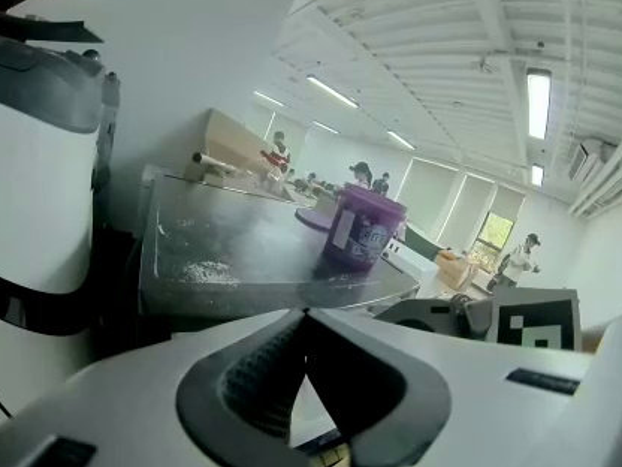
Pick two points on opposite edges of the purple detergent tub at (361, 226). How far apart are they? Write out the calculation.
True size ≈ 12.9 cm
Edges: (334, 219), (387, 242)
Size in pixels = sqrt((387 - 334)^2 + (242 - 219)^2) = 58 px
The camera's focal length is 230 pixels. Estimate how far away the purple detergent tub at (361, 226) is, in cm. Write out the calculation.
Distance = focal length * true size / size in pixels = 230 * 12.9 / 58 = 51.2 cm
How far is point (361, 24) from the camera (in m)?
2.103
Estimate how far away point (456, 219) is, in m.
4.714
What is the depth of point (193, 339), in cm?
7.5
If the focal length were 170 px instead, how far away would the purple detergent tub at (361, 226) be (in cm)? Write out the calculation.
Distance = focal length * true size / size in pixels = 170 * 12.9 / 58 = 37.8 cm
